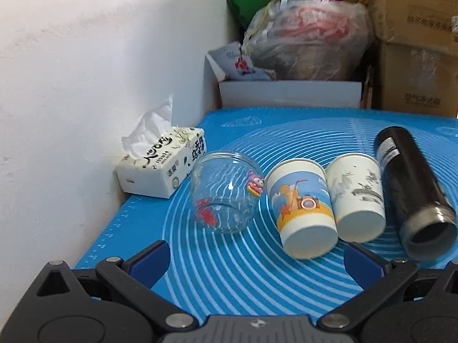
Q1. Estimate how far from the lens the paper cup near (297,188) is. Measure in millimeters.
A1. 246 mm

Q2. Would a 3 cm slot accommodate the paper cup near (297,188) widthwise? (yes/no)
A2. No

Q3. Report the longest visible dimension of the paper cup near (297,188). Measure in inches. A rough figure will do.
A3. 4 in

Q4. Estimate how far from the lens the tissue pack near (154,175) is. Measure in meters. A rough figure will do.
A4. 0.32 m

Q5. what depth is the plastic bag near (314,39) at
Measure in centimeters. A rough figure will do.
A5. 59 cm

